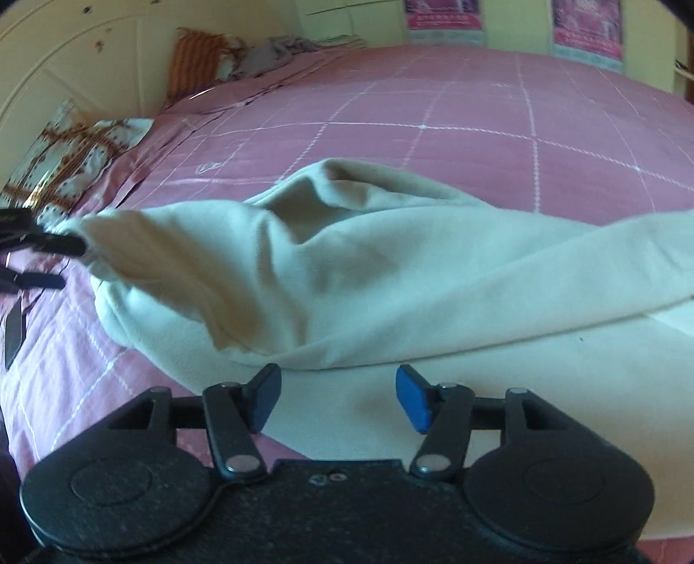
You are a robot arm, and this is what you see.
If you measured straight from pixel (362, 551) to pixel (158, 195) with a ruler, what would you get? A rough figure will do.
distance from pixel (362, 551) to pixel (158, 195) is roughly 644 millimeters
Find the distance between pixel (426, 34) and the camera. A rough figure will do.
The camera is separated from pixel (426, 34) by 1228 millimeters.
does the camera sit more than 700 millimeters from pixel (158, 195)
no
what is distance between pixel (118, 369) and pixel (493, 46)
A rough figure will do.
The actual distance between pixel (118, 369) and pixel (493, 46) is close to 1871 millimeters.
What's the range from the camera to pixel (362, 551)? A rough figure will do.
By my estimate, pixel (362, 551) is 37 millimeters from the camera.
